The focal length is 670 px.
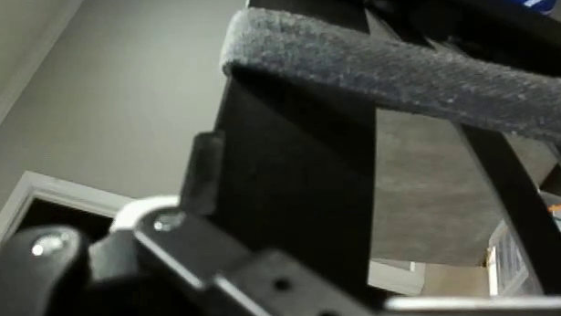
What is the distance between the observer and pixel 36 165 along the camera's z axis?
11.490ft

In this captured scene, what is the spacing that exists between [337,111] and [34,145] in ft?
11.928

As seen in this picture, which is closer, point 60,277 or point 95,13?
point 60,277

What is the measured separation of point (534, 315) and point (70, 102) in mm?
3913

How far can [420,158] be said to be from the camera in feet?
5.935

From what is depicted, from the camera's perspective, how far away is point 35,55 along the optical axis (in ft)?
12.984

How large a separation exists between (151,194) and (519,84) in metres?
3.307

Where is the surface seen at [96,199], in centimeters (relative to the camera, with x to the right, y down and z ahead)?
(-91.4, 20.1, 336.8)

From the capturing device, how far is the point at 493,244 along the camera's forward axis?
2.073m

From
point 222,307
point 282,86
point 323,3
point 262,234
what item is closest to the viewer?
point 222,307

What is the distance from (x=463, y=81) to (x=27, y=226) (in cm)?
350.4

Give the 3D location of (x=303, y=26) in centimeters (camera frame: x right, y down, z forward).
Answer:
(0.7, -4.3, 21.2)

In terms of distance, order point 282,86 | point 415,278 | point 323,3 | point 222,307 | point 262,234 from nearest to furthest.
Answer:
point 222,307, point 262,234, point 282,86, point 323,3, point 415,278

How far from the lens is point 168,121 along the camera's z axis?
3744mm

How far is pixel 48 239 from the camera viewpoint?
4.27 inches

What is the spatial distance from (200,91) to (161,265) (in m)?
3.848

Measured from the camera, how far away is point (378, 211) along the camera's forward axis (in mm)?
2007

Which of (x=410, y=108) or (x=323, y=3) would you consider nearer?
(x=410, y=108)

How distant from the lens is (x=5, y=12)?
3525 mm

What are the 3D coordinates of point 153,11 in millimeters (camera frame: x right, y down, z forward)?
(-837, -969, 4360)

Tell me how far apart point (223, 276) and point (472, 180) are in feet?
6.174

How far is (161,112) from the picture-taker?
378.1 centimetres
